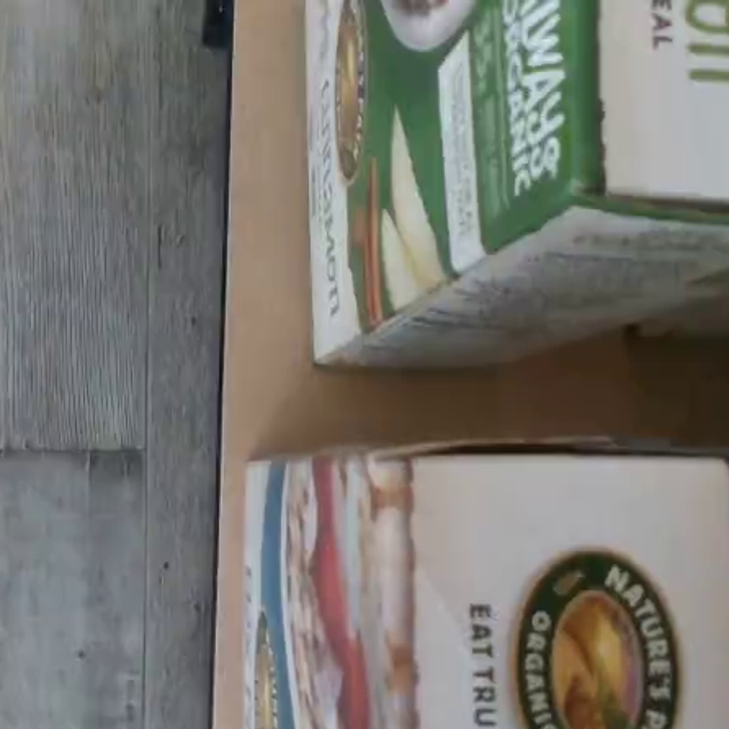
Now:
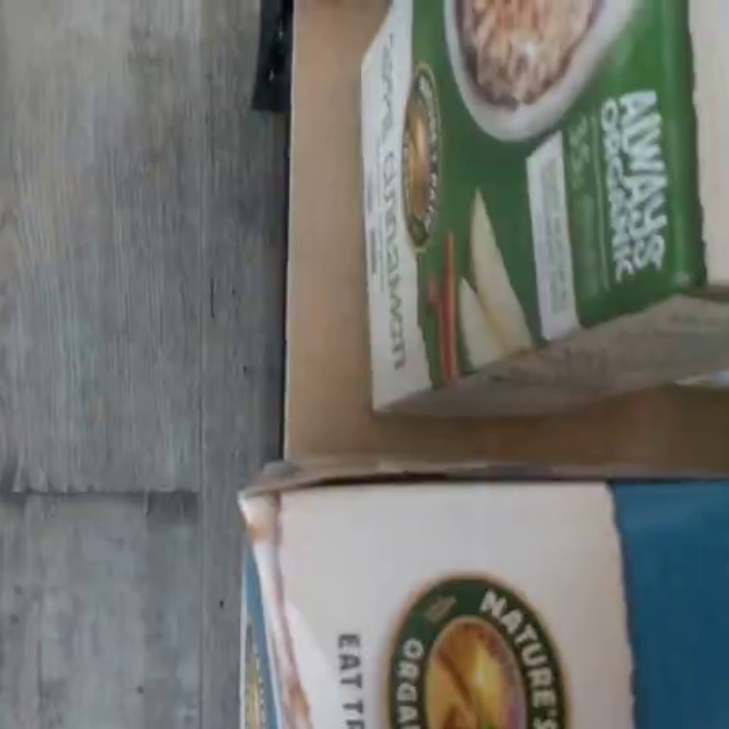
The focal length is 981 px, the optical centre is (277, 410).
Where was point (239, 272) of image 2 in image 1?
[188, 219]
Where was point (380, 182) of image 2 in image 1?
[318, 115]
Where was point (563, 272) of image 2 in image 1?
[469, 192]
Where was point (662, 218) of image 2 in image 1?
[558, 117]
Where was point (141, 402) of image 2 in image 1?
[83, 356]
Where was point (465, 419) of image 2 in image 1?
[412, 372]
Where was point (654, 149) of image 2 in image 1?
[552, 39]
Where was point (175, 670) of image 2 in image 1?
[118, 634]
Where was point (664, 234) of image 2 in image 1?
[559, 136]
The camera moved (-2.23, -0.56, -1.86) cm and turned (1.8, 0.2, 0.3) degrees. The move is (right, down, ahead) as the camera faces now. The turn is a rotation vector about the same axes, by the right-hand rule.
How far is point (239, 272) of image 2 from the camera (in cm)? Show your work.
Match in image 1: (188, 219)
Lens distortion: small
Corrected for the turn = (188, 219) rotated by (-1.8, -0.2, -0.3) degrees = (184, 251)
Shift in x = 184 − 239 = -55 px
Pixels from centre = 184 − 277 = -93 px
Depth = (focal length × move right − pixels from centre × move ahead) / shift = (981 × (-2.23) − (-93) × (-1.86)) / (-55) = (-2187.63 − 172.98) / (-55) = -2360.61 / (-55) = 42.9 cm
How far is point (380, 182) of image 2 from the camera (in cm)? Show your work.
Match in image 1: (318, 115)
Lens distortion: small
Corrected for the turn = (318, 115) rotated by (-1.8, -0.2, -0.3) degrees = (313, 148)
Shift in x = 313 − 380 = -67 px
Pixels from centre = 313 − 277 = 36 px
Depth = (focal length × move right − pixels from centre × move ahead) / shift = (981 × (-2.23) − 36 × (-1.86)) / (-67) = (-2187.63 − (-66.96)) / (-67) = -2120.67 / (-67) = 31.7 cm
